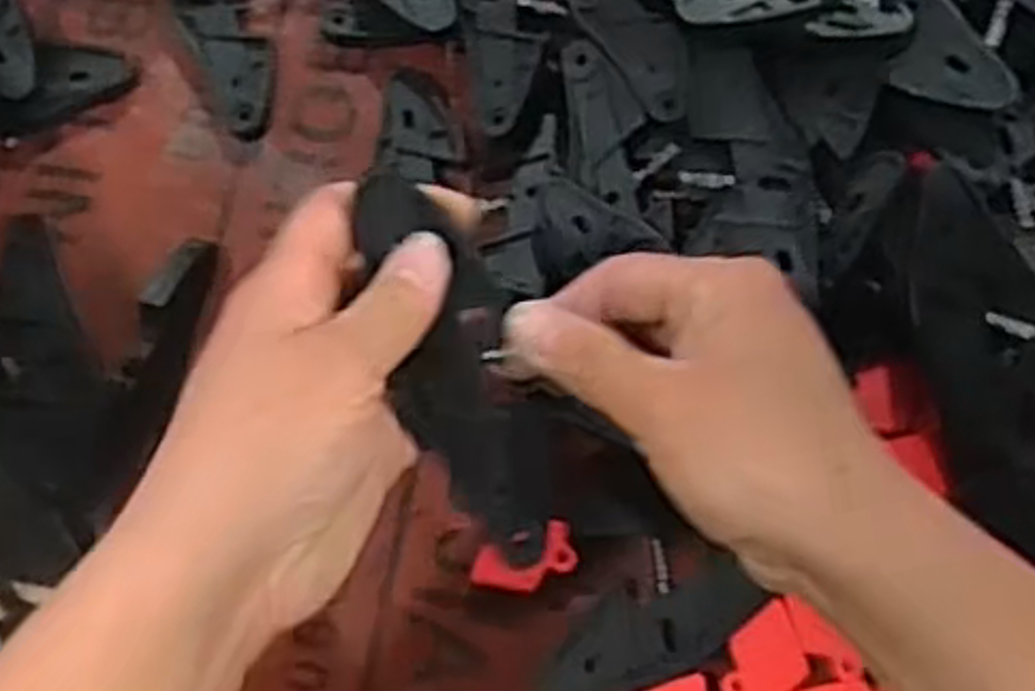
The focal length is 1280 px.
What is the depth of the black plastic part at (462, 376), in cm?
38.5
